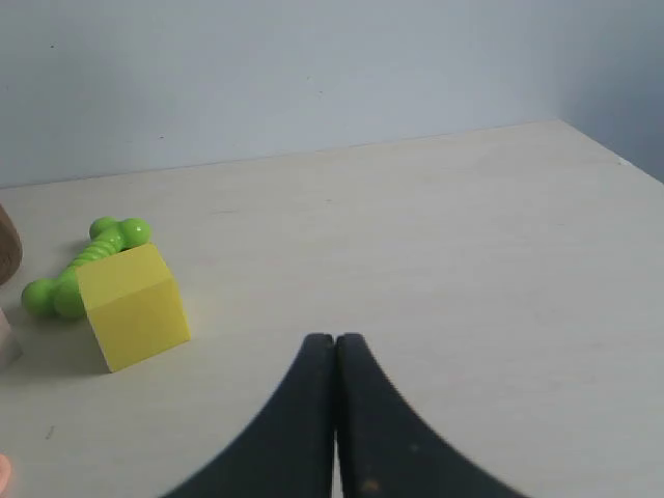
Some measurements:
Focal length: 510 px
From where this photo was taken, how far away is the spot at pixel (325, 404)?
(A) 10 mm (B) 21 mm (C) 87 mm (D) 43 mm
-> (C)
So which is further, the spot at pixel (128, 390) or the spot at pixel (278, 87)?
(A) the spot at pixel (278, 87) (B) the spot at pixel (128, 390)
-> (A)
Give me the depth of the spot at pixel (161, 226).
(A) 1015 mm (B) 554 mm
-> (B)
